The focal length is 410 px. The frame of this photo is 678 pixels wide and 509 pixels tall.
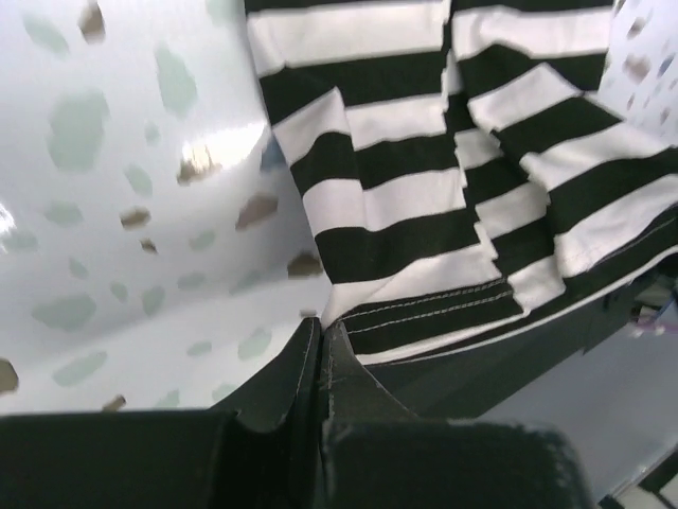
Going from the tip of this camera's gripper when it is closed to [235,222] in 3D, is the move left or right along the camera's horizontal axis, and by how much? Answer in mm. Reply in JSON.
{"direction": "left", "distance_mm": 39}

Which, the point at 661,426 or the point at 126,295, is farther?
the point at 661,426

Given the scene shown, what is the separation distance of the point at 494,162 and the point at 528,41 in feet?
0.19

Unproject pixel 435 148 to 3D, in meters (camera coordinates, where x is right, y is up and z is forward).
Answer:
(0.041, 0.049, 0.187)

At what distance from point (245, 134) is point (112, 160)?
4.8cm

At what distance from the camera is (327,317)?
0.14m

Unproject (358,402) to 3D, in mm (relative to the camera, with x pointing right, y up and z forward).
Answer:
(2, -27, 77)

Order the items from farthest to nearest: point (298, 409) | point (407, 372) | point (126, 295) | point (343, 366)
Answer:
1. point (407, 372)
2. point (126, 295)
3. point (343, 366)
4. point (298, 409)

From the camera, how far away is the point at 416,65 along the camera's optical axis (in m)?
0.18

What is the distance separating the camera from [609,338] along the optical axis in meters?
0.40

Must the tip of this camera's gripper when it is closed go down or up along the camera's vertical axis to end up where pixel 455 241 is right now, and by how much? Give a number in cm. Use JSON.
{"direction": "up", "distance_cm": 3.2}

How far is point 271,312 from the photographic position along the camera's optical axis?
203 mm

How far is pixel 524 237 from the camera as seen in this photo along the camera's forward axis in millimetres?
193

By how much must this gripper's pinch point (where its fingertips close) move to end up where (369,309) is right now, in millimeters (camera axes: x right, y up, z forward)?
(17, 4, 14)

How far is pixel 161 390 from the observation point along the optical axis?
190mm

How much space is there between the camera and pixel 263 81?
155 millimetres

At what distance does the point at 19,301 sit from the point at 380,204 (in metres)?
0.14

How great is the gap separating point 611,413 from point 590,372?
12.8cm

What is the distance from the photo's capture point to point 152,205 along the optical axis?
0.512 ft

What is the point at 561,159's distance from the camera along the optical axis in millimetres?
190

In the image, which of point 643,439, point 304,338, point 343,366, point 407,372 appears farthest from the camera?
point 643,439

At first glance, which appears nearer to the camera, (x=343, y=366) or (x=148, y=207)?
(x=343, y=366)

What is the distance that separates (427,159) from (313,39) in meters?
0.07

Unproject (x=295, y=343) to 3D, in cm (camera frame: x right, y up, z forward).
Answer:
(-1.4, -2.4, 11.5)

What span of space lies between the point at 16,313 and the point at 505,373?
315 millimetres

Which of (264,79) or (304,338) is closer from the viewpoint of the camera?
(304,338)

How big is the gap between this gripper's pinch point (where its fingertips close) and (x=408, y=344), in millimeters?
36
